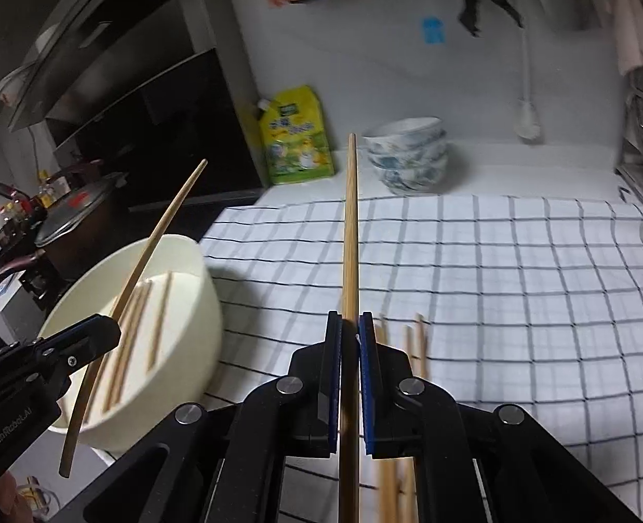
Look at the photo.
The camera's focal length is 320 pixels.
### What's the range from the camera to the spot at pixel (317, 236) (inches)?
16.8 inches

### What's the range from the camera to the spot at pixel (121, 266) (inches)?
15.9 inches

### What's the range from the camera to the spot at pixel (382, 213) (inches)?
16.2 inches

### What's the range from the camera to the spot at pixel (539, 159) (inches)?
16.6 inches

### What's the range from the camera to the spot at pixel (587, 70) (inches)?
11.6 inches

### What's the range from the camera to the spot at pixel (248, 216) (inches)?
20.0 inches

